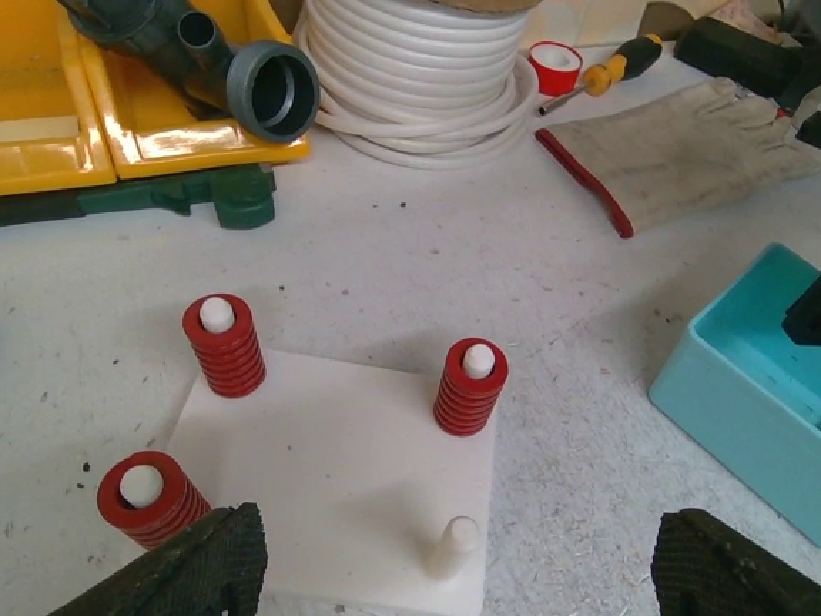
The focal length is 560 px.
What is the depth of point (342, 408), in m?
0.293
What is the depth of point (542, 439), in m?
0.314
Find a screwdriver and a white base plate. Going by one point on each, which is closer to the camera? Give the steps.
Screwdriver: at (639, 53), depth ≈ 53.2 cm
White base plate: at (347, 464), depth ≈ 27.7 cm
Compare the depths: 27.7 < 53.2
Answer: white base plate
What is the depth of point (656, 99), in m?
0.510
